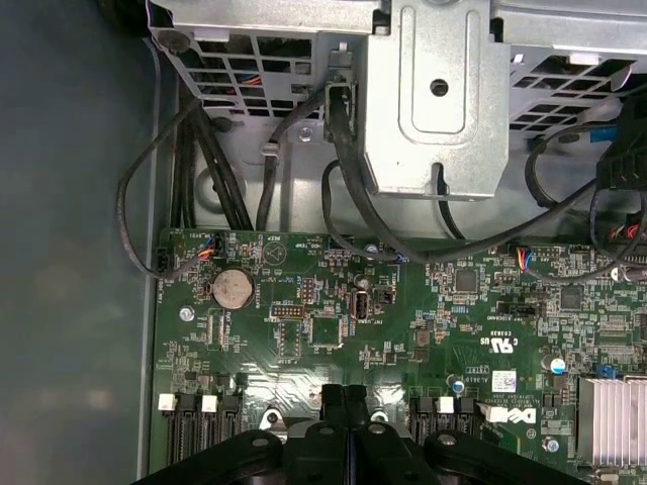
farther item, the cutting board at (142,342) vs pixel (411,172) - can't see any cutting board
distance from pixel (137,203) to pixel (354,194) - 0.11 metres
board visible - YES
